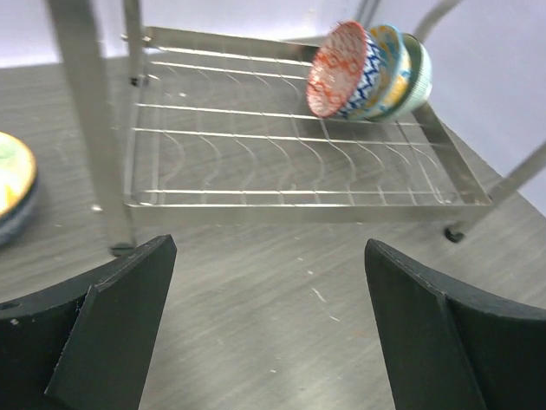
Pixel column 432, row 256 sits 39.6 cm from the camera.
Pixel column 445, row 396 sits 8.2 cm from the camera.
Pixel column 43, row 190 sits 34.3 cm from the camera.
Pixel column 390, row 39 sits 40.5 cm from the camera.
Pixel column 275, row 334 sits 30.6 cm from the camera.
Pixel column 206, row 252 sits 34.0 cm from the camera.
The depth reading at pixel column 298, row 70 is 57.6 cm.
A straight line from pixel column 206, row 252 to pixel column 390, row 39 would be 32.8 cm long.
